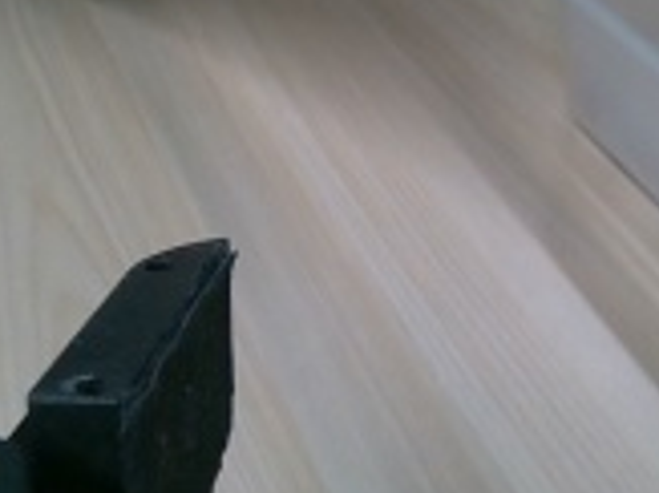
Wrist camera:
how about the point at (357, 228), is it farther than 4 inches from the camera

Yes.

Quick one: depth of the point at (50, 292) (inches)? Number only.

9.2

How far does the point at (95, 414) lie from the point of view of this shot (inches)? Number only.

2.7

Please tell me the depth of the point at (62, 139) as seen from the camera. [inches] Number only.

10.9

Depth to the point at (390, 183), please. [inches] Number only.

9.3

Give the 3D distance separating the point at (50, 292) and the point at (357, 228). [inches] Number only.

3.2

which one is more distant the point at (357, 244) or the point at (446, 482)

point at (357, 244)

